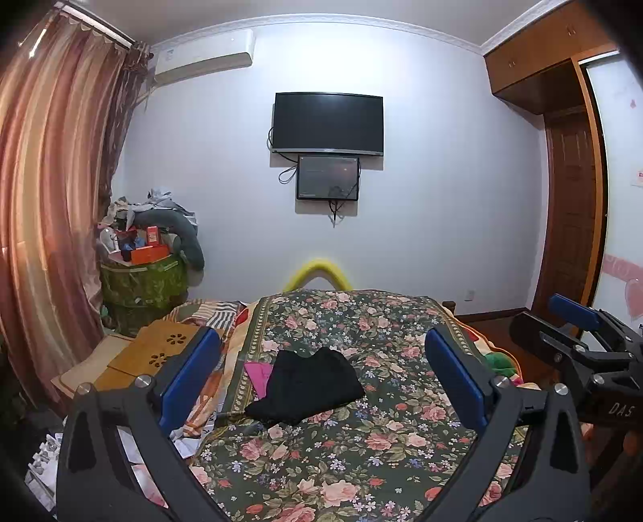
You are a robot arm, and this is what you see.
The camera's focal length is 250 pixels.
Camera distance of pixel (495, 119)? 57.3 in
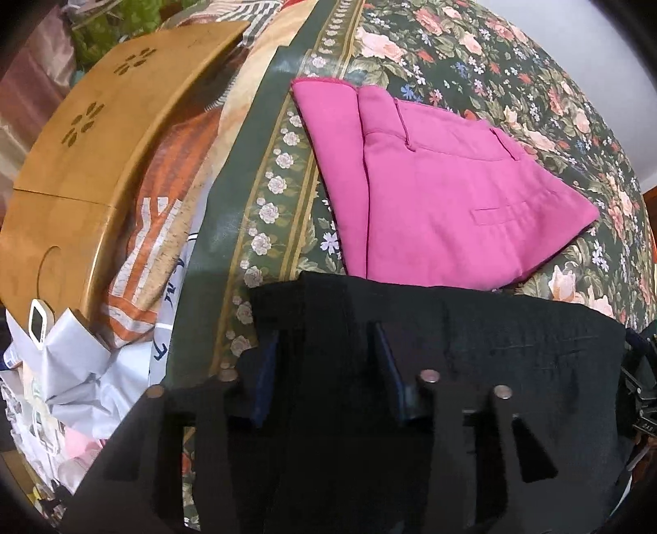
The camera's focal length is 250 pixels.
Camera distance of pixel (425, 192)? 6.0 in
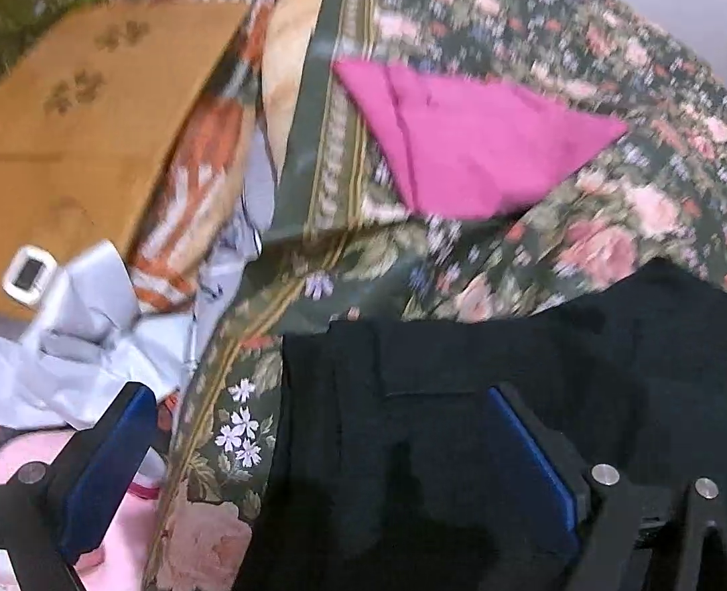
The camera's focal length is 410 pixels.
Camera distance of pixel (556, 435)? 3.4 in
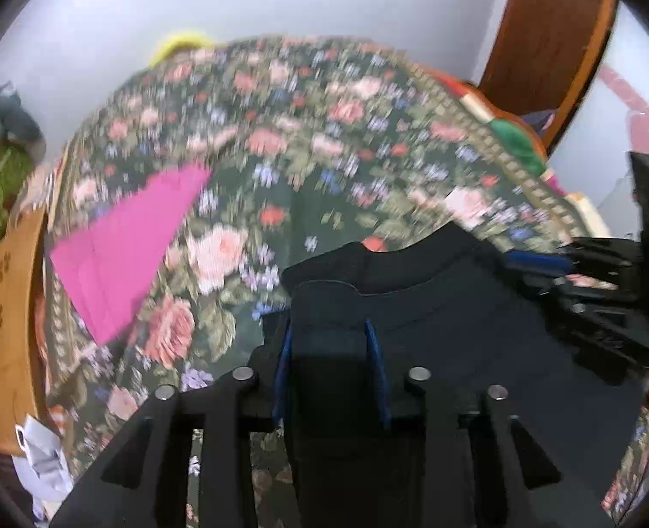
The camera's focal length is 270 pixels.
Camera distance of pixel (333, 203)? 9.3 in
